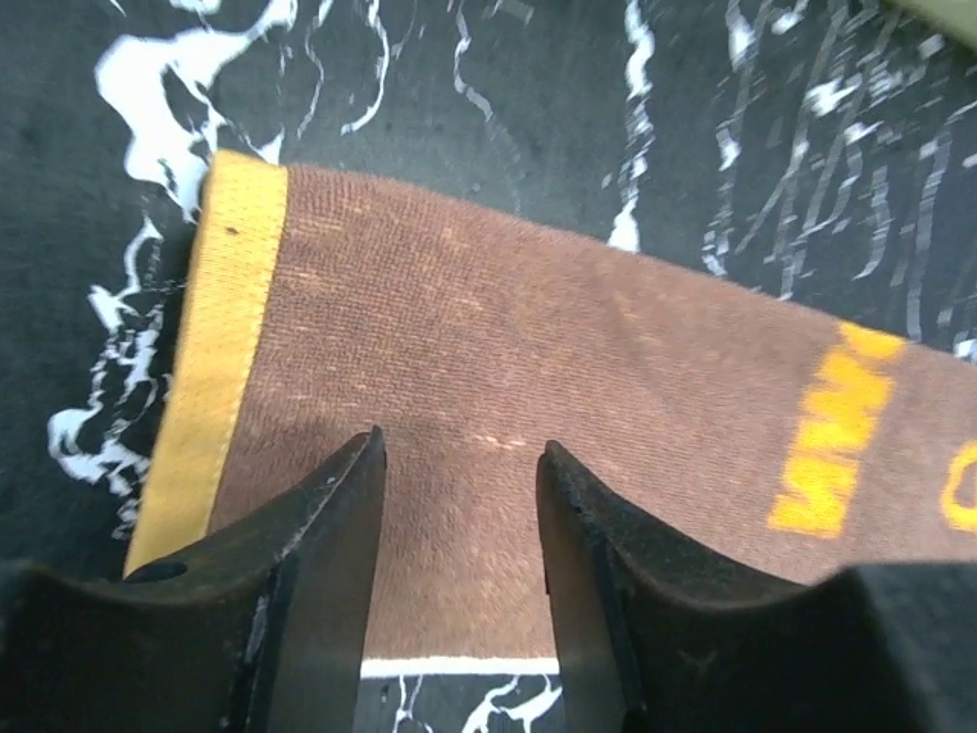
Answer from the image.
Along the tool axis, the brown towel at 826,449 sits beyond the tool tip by 4.5 cm.
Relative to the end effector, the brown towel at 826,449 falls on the right.
